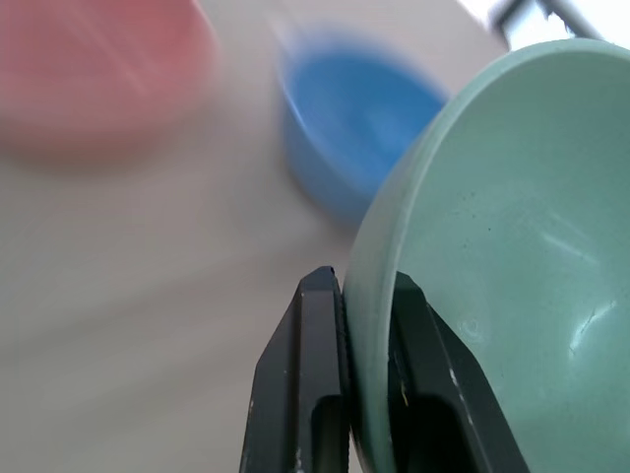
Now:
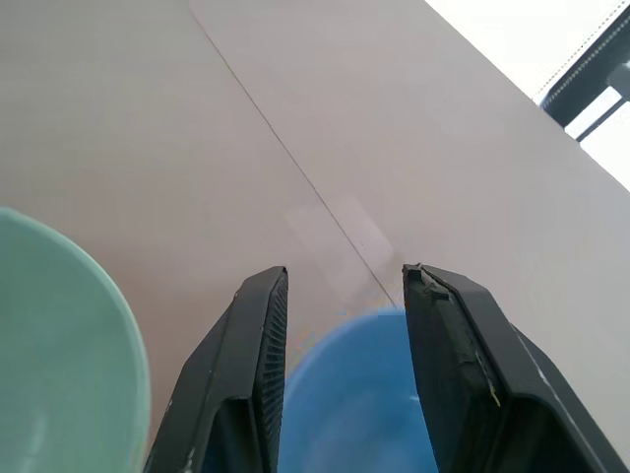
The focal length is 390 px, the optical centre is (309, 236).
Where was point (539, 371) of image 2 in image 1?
on the gripper
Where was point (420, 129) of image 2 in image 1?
out of view
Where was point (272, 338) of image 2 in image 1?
on the gripper
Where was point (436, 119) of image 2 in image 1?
out of view
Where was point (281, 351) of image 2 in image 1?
on the gripper
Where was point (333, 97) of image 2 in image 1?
out of view
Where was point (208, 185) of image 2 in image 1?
out of view
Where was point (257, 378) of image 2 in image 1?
on the gripper
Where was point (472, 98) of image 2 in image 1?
out of view
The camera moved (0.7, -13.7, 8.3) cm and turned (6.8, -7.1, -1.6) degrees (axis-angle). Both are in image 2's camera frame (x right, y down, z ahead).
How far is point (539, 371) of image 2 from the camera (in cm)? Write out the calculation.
In image 1: it moves with the camera, so can't triangulate
Estimated depth: about 6.0 cm
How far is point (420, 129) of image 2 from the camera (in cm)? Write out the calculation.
In image 1: out of view, so can't triangulate
Estimated depth: about 36.2 cm
